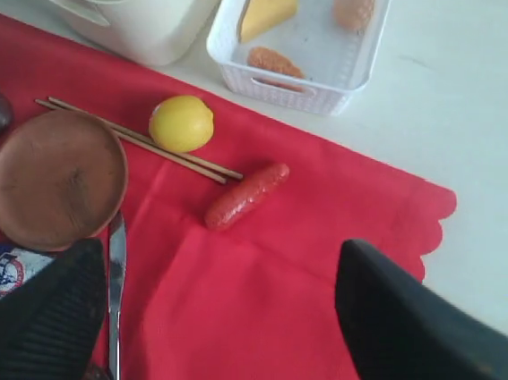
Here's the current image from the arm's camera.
After mirroring the image left-to-right, would the egg at [353, 2] sit to the right or left of the yellow triangular cheese wedge? Left
After a 90-degree counterclockwise rotation of the image, is the egg at [353, 2] positioned below or above the yellow triangular cheese wedge? Above
